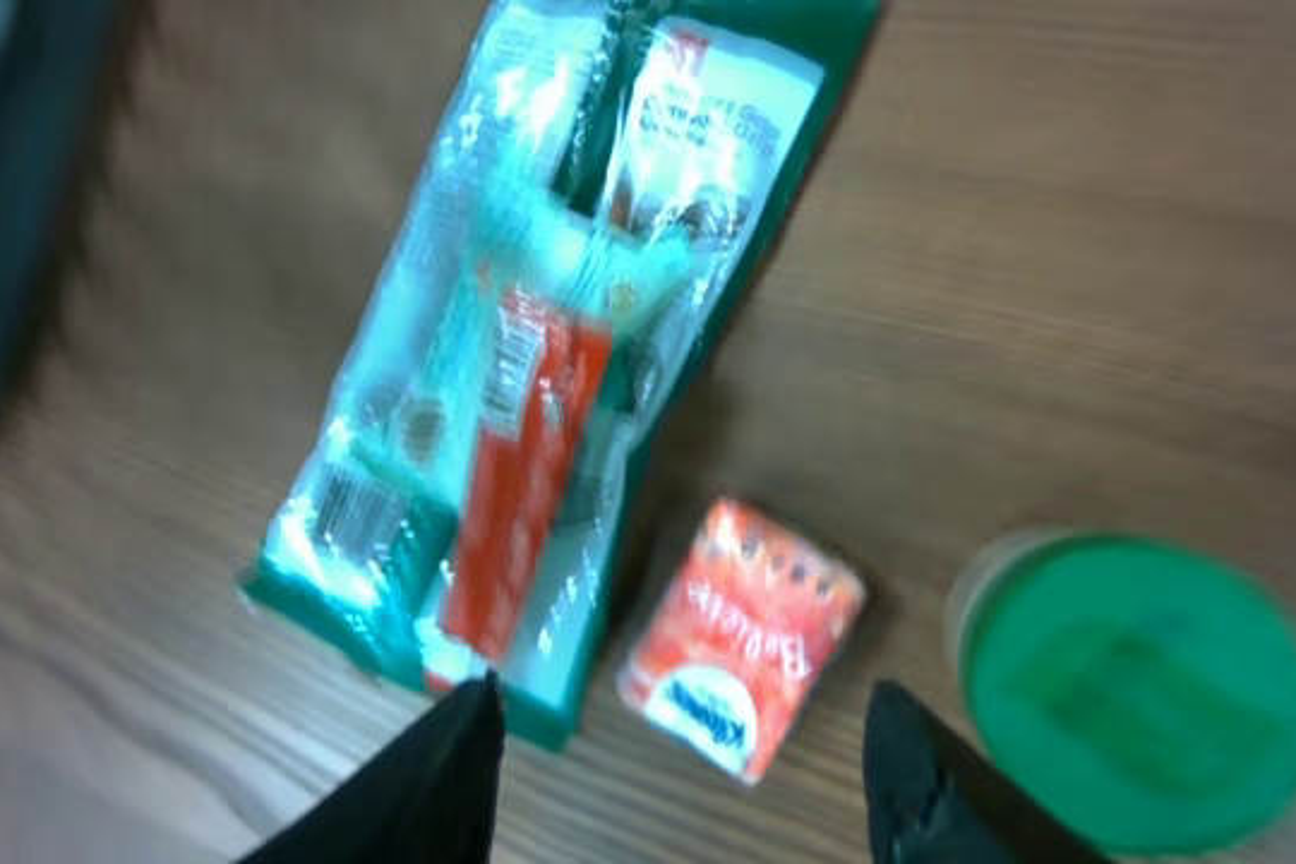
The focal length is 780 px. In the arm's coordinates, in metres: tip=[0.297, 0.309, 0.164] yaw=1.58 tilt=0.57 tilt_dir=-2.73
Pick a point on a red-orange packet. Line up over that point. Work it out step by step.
Red-orange packet: pixel (754, 615)
Spot straight below the gripper: (797, 590)
Offset right in the picture ~ -0.013 m
Offset up in the picture ~ -0.008 m
Picture right, in the arm's axes = (cos(yaw), sin(yaw)) = (cos(1.58), sin(1.58)) = (-0.009, 1.000)
Picture up, in the arm's axes = (-sin(yaw), cos(yaw)) = (-1.000, -0.009)
Move = offset right * picture right + offset up * picture up = -0.013 * (-0.009, 1.000) + (-0.008) * (-1.000, -0.009) = (0.008, -0.013) m
New position = tip + move = (0.297, 0.309) + (0.008, -0.013) = (0.305, 0.296) m
Distance to move = sqrt(0.008**2 + (-0.013)**2) = 0.015 m
Lined up to begin with (within 0.02 m)? 0.015 < 0.02, so yes
